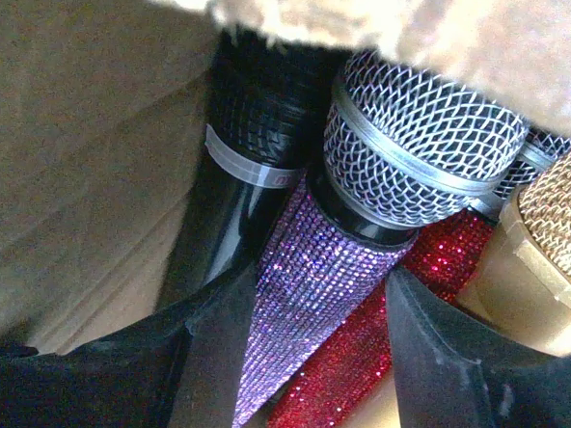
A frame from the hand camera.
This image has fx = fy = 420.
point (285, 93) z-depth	11 cm
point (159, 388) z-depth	7 cm
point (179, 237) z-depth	16 cm
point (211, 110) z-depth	12 cm
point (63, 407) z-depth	5 cm
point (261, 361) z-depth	15 cm
